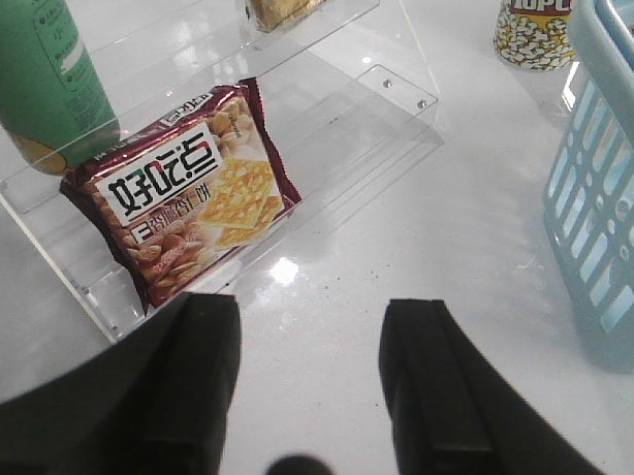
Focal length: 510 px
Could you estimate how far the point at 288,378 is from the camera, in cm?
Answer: 36.1
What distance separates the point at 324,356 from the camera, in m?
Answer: 0.369
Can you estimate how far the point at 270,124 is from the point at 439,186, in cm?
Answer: 17.8
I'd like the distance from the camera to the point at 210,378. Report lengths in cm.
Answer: 8.9
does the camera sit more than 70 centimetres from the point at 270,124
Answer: no
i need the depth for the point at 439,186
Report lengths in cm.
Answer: 45.5
